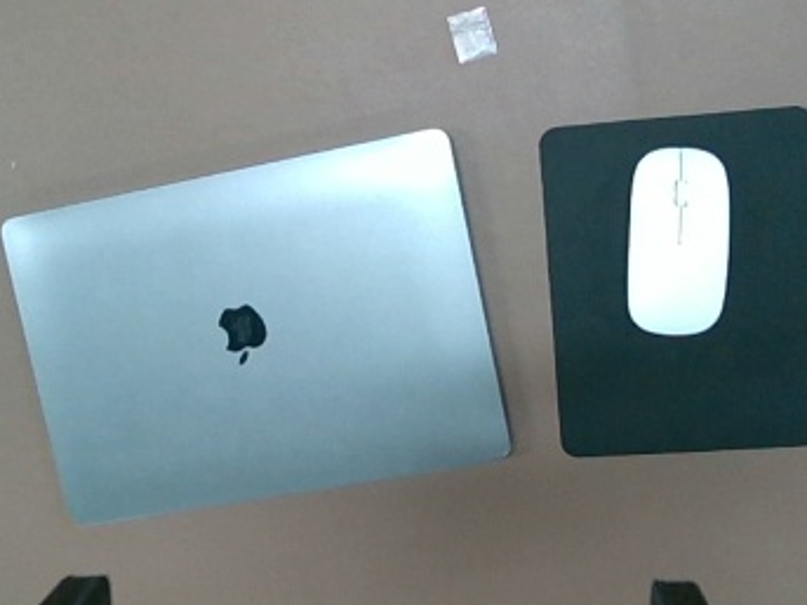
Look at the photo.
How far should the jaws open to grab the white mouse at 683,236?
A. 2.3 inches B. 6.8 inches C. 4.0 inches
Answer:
A.
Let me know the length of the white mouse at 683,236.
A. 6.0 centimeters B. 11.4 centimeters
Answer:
B.
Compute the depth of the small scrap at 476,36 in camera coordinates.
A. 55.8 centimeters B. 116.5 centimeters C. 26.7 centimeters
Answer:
A.
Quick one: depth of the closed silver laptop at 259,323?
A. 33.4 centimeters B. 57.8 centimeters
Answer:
B.
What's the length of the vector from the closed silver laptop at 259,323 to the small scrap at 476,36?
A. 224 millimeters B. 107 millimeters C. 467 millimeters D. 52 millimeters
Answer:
A.
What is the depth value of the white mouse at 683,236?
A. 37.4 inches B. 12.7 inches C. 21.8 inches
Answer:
C.
